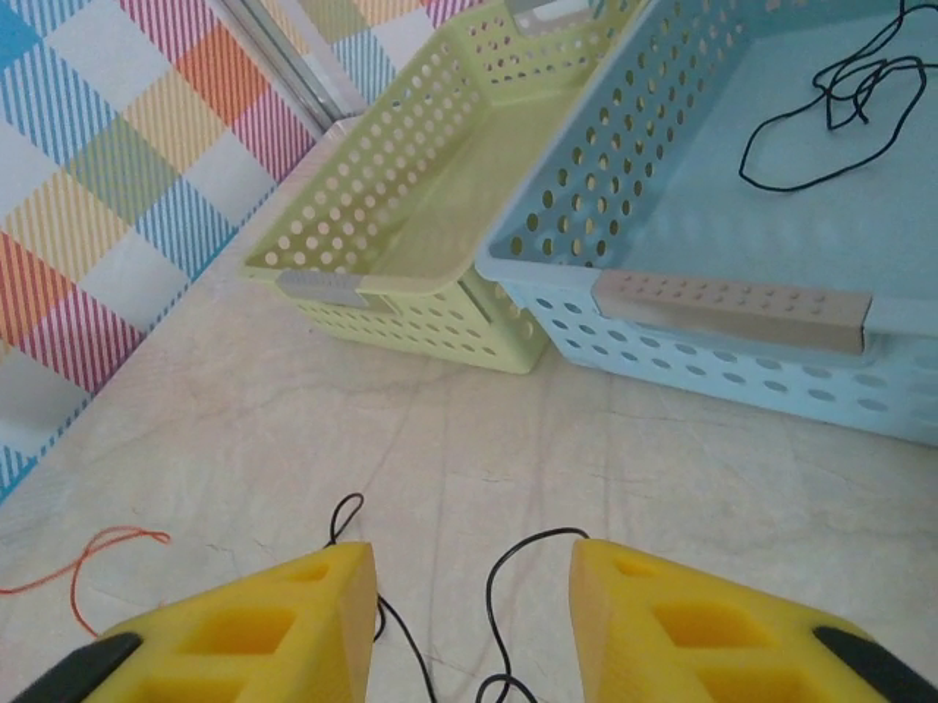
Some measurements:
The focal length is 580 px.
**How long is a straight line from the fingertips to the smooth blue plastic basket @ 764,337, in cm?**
Approx. 11.6 cm

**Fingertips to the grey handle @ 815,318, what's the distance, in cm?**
Approx. 11.4 cm

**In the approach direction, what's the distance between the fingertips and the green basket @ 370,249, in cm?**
Approx. 36.9 cm

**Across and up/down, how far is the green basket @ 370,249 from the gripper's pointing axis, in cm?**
Left by 7.5 cm, down by 5.3 cm

